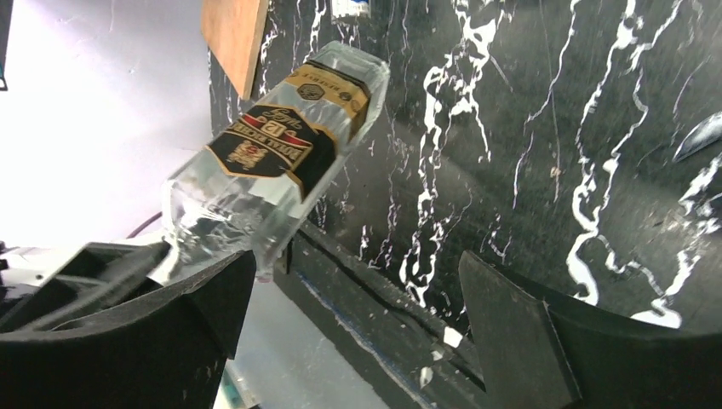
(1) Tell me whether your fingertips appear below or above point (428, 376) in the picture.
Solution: In the picture, the fingertips are above point (428, 376).
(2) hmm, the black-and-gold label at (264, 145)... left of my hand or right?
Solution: Looks like left.
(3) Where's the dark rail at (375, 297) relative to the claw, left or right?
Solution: Should be right.
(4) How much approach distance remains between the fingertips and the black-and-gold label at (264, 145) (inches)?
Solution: The black-and-gold label at (264, 145) is 3.9 inches ahead.
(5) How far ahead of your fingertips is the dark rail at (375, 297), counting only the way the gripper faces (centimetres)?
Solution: Estimated 11.0 centimetres.
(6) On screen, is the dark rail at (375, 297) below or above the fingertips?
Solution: In the photo, the dark rail at (375, 297) is below the fingertips.
